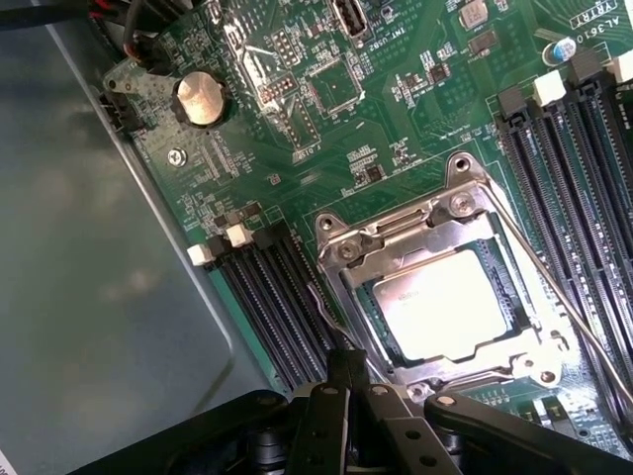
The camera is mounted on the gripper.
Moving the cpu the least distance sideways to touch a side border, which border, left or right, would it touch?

right

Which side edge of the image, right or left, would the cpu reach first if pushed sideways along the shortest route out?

right

